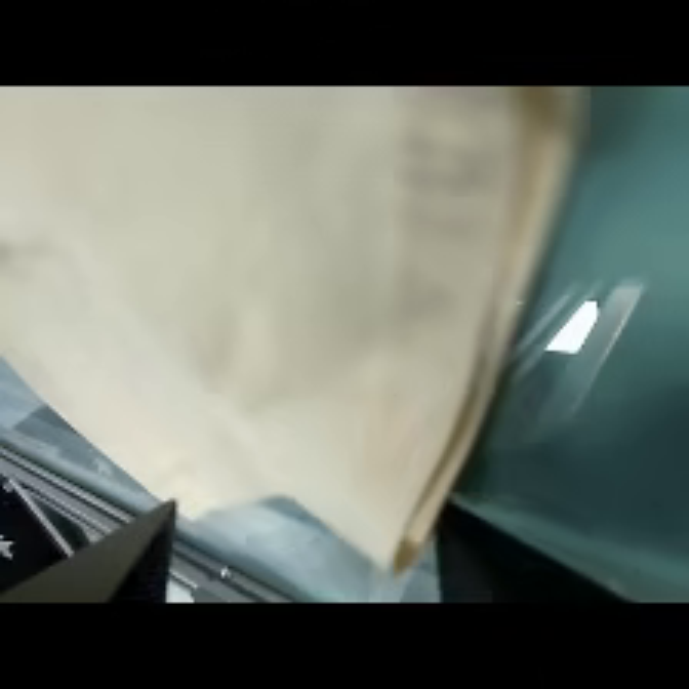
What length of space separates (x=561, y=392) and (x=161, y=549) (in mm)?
103

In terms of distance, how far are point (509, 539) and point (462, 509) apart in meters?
0.025

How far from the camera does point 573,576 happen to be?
143mm

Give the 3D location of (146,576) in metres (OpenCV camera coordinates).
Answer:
(-0.036, 0.046, 0.167)

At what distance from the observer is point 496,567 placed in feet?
0.499

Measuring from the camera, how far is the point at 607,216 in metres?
0.106

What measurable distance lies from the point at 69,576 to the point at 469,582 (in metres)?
0.090

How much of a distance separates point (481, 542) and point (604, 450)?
39 mm

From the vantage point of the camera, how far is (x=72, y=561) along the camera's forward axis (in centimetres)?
15.0

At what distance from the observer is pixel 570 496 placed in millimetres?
154

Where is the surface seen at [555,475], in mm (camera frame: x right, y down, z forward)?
(55, 20, 153)

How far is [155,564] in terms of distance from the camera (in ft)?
0.567

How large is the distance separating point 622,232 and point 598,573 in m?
0.090

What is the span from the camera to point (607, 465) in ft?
0.460

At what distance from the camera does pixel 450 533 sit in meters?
0.178

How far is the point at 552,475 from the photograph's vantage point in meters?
0.153

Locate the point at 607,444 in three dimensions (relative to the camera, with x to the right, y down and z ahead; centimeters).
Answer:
(6.0, 1.2, 13.6)
